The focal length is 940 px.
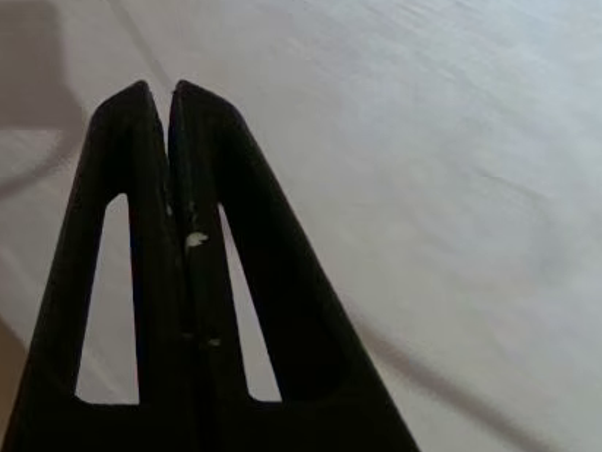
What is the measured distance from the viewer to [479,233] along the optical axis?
19.04 inches

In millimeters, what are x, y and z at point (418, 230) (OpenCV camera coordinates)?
(53, 1, 479)

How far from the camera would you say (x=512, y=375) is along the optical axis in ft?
1.67

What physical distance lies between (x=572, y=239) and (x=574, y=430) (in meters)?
0.10

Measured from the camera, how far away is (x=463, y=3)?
448mm

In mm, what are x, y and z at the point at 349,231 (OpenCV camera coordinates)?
(21, 2, 475)

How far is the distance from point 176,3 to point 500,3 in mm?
147

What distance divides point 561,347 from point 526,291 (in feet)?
0.11

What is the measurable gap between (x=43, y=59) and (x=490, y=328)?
25.6 centimetres

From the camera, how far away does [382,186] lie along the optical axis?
1.543 feet

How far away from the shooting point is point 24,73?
0.43 metres

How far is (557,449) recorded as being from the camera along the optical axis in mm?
525

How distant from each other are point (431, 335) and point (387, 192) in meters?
0.08

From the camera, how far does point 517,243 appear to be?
0.49 meters

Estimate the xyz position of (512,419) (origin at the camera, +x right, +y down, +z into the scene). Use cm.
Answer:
(10.1, 9.5, 51.7)

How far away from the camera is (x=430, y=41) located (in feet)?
1.48

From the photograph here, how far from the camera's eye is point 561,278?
0.50 metres
